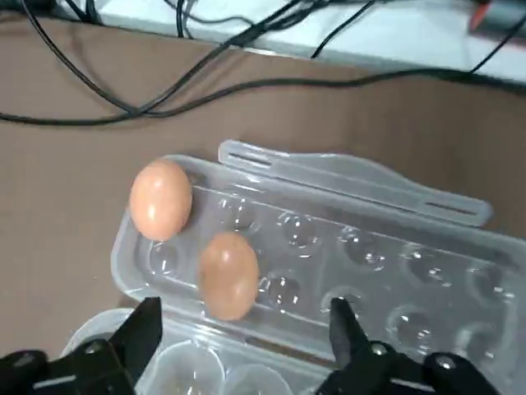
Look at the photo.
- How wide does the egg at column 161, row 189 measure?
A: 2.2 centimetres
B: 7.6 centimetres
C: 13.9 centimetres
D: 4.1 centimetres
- D
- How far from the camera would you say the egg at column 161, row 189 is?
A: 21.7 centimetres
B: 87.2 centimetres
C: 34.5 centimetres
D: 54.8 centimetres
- A
